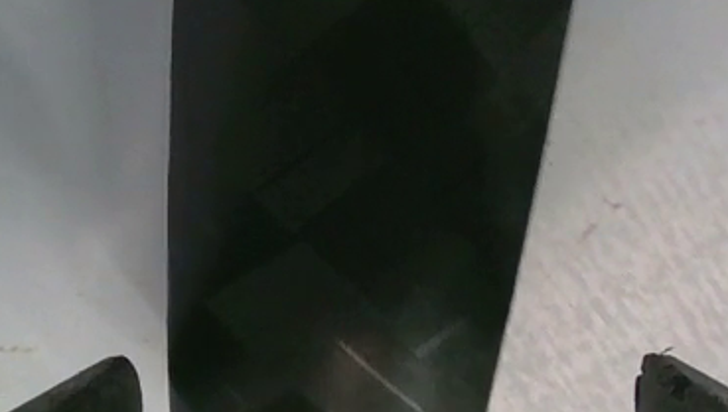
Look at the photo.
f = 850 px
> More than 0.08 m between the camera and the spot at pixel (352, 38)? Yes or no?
Yes
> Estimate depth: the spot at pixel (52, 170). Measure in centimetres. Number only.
17.3
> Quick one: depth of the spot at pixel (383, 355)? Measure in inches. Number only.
5.6
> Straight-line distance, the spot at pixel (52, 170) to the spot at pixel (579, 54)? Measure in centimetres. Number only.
10.7
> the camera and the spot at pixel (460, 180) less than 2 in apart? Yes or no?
No
